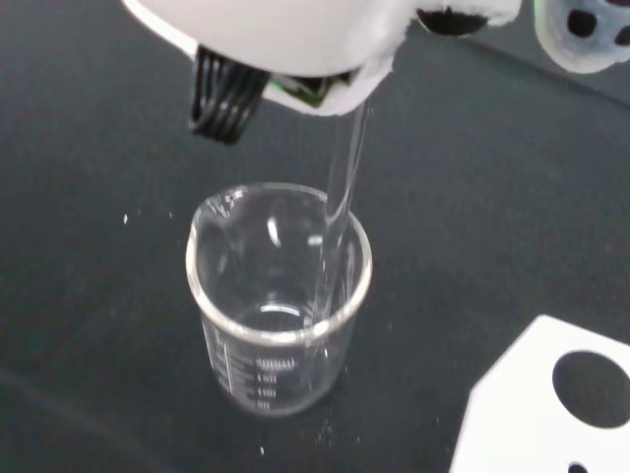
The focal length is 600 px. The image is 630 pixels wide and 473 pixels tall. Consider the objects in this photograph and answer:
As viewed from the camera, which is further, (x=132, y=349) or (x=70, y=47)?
(x=70, y=47)

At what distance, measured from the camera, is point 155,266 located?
1.068 ft

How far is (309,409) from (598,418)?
5.48 inches

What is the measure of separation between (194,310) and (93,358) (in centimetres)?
5.3

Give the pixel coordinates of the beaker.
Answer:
(276, 296)

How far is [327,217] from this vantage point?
0.243 meters

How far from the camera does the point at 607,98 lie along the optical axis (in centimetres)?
42.3

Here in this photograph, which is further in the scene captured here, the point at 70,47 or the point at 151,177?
the point at 70,47

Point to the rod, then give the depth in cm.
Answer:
(339, 211), 23.8 cm

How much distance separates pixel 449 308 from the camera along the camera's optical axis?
12.76 inches

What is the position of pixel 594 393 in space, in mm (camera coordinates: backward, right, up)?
(-299, 136, -77)

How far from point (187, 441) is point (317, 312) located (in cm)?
8.4

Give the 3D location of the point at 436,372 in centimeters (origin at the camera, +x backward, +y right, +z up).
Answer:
(-30.4, 6.0, -6.8)

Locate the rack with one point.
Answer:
(546, 410)

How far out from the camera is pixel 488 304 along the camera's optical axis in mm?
327

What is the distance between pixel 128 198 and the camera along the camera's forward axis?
0.349 meters

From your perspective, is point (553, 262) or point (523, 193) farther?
point (523, 193)

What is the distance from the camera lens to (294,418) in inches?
11.28

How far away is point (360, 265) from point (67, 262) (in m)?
0.180

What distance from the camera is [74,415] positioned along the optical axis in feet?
0.920
